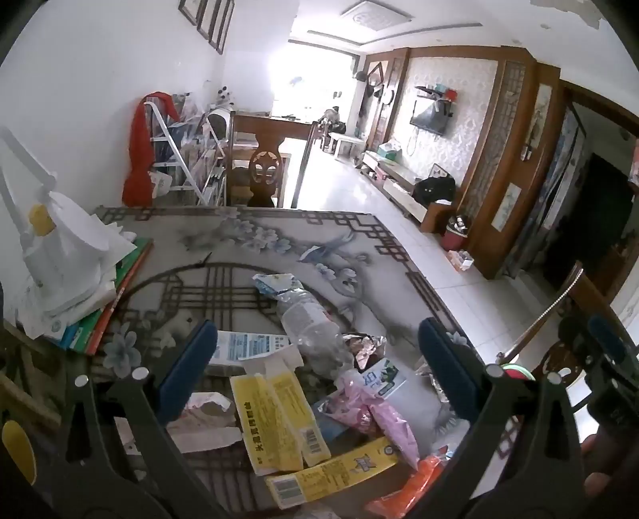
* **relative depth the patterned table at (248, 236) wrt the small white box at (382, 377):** 26.6 centimetres
